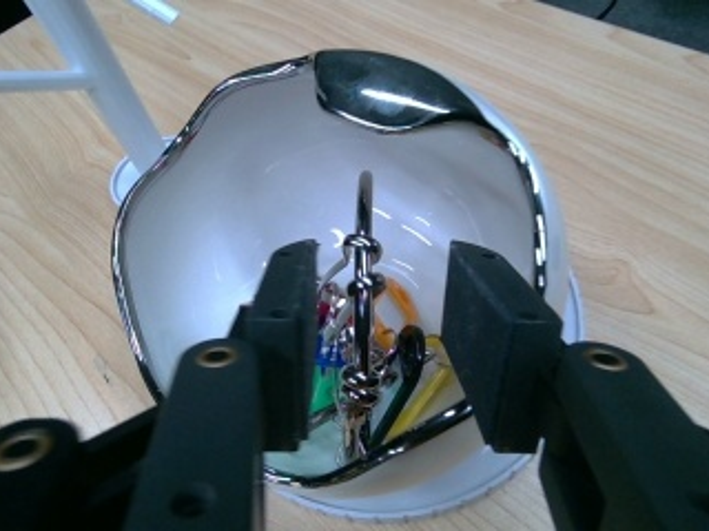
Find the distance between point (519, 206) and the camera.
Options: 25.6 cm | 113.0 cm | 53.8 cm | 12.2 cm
12.2 cm
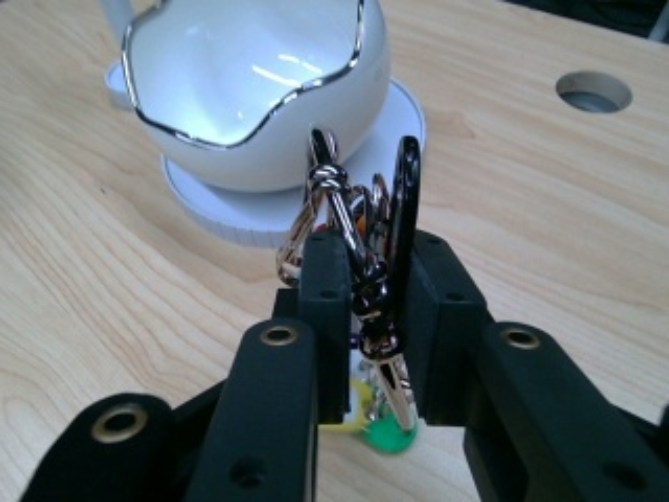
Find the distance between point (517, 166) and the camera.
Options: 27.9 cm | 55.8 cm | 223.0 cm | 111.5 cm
27.9 cm
